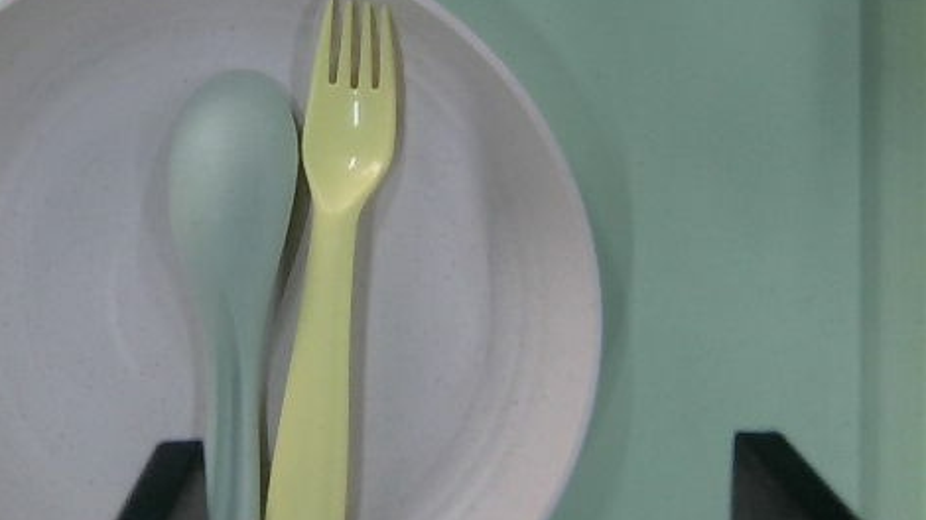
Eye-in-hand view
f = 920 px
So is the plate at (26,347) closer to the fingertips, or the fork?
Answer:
The fork
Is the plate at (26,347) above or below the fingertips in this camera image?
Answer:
Above
